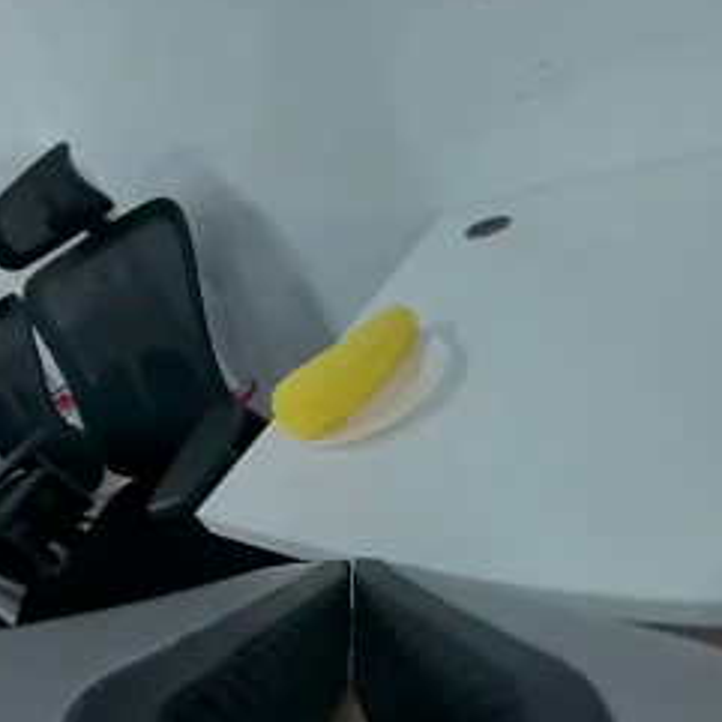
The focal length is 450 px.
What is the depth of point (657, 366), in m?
0.263
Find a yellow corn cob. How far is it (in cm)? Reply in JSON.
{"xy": [319, 393], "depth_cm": 34.6}
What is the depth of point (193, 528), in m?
0.877
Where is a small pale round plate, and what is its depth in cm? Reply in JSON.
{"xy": [411, 384], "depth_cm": 36.4}
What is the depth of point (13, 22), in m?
0.976
